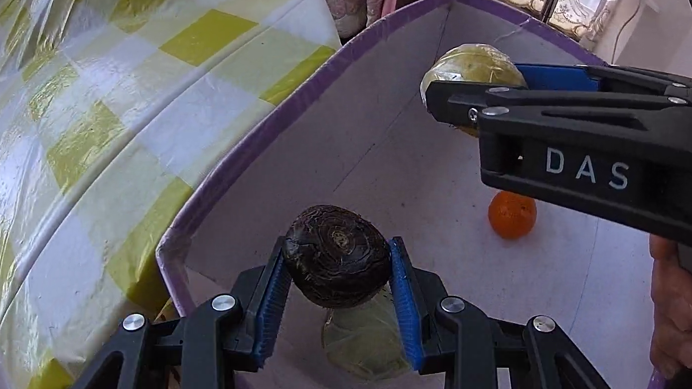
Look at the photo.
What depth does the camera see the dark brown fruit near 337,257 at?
Looks like 10.1 centimetres.
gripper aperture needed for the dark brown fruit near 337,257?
About 3.9 centimetres.
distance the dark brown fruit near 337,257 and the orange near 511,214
About 16.3 centimetres, straight-line.
